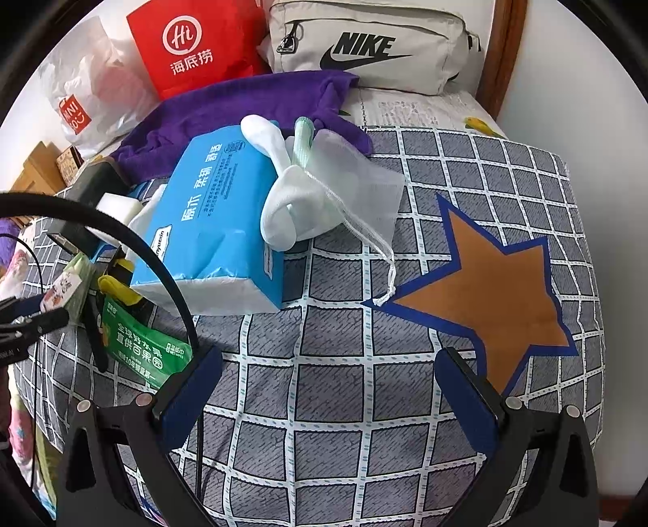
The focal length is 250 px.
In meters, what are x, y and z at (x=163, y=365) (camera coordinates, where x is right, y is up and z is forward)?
(-0.115, -0.062, 0.138)

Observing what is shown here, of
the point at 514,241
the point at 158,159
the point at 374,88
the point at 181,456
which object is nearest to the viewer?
the point at 181,456

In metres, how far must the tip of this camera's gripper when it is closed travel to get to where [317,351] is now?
0.018

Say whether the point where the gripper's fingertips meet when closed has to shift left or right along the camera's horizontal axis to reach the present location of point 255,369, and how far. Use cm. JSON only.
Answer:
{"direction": "left", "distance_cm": 4.9}

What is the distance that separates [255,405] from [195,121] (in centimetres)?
39.2

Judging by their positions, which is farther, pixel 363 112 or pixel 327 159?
pixel 363 112

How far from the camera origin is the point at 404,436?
120mm

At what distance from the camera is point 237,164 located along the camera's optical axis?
14.9 centimetres

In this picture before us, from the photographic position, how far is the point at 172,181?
155 mm

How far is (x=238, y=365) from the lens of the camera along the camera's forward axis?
149 mm

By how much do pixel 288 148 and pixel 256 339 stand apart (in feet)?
0.414

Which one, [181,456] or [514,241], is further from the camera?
[514,241]

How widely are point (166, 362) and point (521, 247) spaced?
0.989 feet

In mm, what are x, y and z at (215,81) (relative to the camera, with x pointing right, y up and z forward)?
(-204, 350, 312)

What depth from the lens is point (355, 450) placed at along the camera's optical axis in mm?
115

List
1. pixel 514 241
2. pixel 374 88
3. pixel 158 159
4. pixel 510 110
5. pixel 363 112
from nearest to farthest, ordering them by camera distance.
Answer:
pixel 514 241, pixel 158 159, pixel 363 112, pixel 374 88, pixel 510 110

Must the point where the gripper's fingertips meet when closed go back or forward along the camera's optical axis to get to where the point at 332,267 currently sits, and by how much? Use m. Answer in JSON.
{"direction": "forward", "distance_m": 0.045}

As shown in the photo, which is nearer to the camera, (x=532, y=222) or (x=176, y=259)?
(x=176, y=259)

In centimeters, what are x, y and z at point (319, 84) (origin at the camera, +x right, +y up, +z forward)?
(-1.4, 28.0, 28.7)

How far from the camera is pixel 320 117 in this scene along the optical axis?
20.5 cm

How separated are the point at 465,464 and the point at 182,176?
285 millimetres

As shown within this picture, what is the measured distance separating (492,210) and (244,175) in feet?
0.710

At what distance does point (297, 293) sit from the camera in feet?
0.540

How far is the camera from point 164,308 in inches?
5.96

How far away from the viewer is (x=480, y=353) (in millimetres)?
135

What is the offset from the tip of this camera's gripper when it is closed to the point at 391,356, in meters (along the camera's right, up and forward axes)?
(0.036, -0.011, 0.009)

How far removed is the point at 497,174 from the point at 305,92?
0.912 feet
